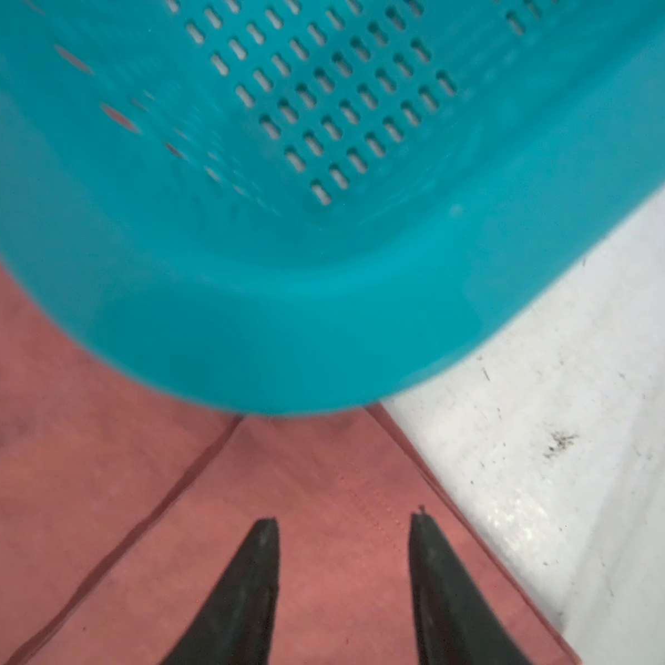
<question>Pretend the robot grabs the teal basket at (256, 116) and brings it to the marble at (648, 441). Does the gripper carry it left or right in the frame?</question>
<answer>right</answer>
<question>To get to the teal basket at (256, 116) in this view, which way must the red cloth at (38, 504) slide, left or right?</question>
<answer>right</answer>
<question>Should the gripper move up or down in the image if it needs to get away from the teal basket at (256, 116)?</question>
<answer>down</answer>
<question>Image-space vertical direction needed to move the teal basket at (256, 116) onto the red cloth at (38, 504): up or down?</question>
<answer>down</answer>
